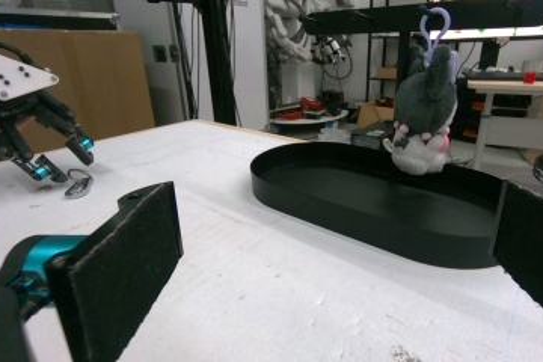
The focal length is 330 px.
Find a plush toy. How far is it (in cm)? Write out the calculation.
Location: (426, 94)
Edges: (411, 172), (436, 48)
Span in pixels = sqrt((436 - 411)^2 + (172 - 48)^2) = 126 px
Physical span ≈ 12.3 cm
Distance = focal length * physical span / span in pixels = 330 * 12.3 / 126 = 32.2 cm
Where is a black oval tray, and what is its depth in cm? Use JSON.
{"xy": [334, 184], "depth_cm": 40.0}
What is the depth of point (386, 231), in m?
0.266
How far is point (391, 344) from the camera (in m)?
0.189
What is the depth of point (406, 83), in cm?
32.6
